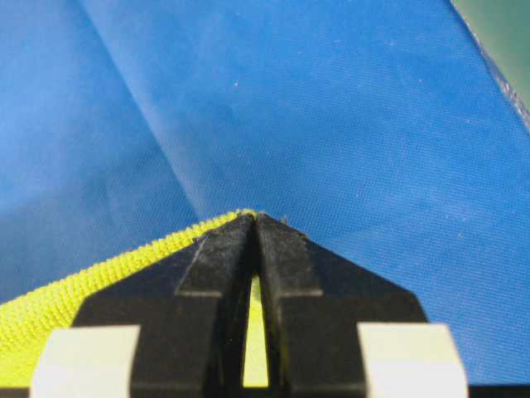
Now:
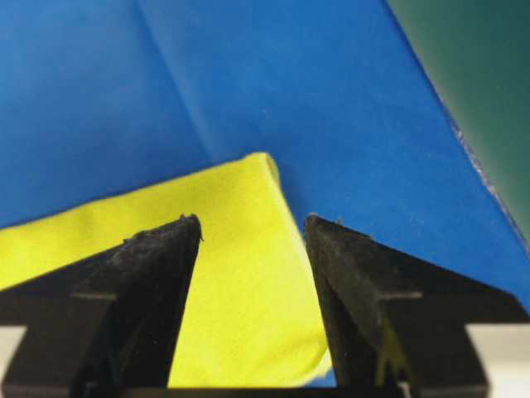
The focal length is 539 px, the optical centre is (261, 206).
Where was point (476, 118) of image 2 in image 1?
[528, 61]
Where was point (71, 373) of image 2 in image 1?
on the gripper
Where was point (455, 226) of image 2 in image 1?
[508, 219]
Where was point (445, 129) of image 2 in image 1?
[485, 83]
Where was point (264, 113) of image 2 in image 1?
[238, 88]
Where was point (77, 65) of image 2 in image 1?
out of view
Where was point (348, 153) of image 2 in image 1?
[355, 132]
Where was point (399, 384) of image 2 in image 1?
on the gripper
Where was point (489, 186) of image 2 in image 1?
out of view
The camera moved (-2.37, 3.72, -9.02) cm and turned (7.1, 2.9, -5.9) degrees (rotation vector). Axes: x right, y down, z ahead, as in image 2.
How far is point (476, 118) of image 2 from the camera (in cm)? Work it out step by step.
Same point in image 1: (528, 61)
Lens distortion: small
Corrected for the turn = (528, 61) rotated by (-7.1, -2.9, 5.9) degrees = (499, 158)
Shift in y = 158 - 118 = 40 px
Pixels from centre = 158 - 206 = -48 px
Depth = (focal length · move down - pixels from centre · move ahead) / shift = (539 · 3.72 - (-48) · (-9.02)) / 40 = (2005.08 - 432.96) / 40 = 1572.12 / 40 = 39.3 cm
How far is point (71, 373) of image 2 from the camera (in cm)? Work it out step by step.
Same point in image 1: it moves with the camera, so can't triangulate
Depth ≈ 7.7 cm
